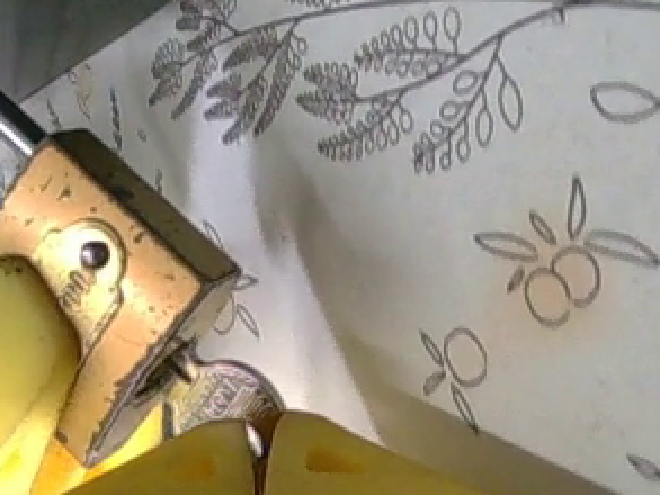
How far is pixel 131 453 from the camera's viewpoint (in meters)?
0.110

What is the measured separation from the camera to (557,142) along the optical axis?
8.0 cm

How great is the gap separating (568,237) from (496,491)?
0.086 feet

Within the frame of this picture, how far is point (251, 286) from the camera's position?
0.126m

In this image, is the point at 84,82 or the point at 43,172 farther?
the point at 84,82

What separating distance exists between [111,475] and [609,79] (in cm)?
5.5

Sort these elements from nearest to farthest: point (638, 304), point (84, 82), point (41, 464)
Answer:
1. point (638, 304)
2. point (41, 464)
3. point (84, 82)

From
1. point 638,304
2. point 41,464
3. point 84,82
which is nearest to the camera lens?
point 638,304

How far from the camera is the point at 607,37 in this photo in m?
0.075

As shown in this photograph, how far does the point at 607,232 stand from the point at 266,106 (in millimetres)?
57

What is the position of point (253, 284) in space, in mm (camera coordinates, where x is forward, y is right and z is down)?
(126, -11, 5)

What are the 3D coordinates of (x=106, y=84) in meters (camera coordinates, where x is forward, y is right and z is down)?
(0.171, -0.045, -0.033)

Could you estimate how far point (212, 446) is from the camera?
0.085 meters

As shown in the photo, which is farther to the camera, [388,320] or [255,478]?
[388,320]

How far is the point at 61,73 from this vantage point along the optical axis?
0.190 m

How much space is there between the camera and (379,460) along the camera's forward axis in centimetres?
8.4

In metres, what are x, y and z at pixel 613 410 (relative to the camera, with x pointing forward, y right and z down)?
(0.077, 0.023, 0.013)

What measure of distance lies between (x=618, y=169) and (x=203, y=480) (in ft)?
0.146

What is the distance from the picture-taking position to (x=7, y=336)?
0.092 m

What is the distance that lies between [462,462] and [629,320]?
26mm

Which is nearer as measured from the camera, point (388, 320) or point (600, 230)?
point (600, 230)

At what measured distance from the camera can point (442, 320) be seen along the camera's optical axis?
9.4 centimetres

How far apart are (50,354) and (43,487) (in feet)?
0.058
